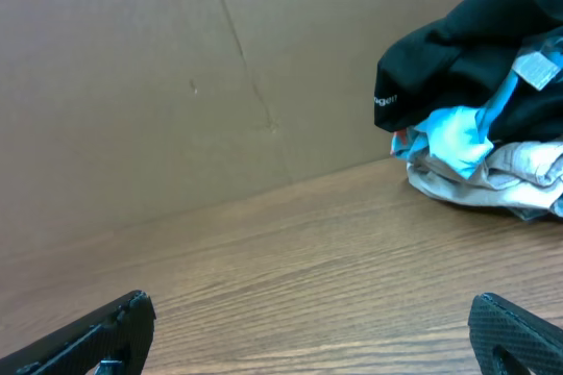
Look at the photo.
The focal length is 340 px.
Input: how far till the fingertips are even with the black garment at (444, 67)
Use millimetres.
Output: about 303 mm
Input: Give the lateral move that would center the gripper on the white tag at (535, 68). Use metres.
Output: right: 0.231 m
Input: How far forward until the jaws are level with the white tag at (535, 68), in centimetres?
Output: about 29.8 cm
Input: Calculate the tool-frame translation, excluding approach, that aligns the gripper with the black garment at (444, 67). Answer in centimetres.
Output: right: 13.8 cm, up: 3.8 cm
